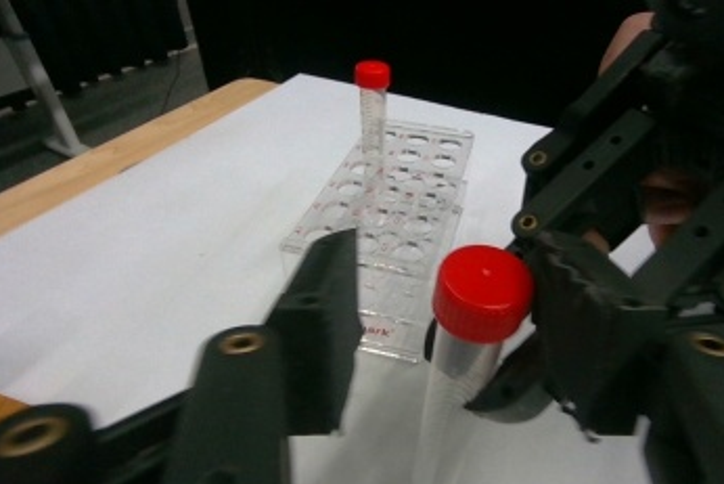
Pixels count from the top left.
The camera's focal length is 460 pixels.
(1) How wide does the hand have to open to take the red cap located at x=484, y=277? Measure in inches. Number only.
Solution: 0.8
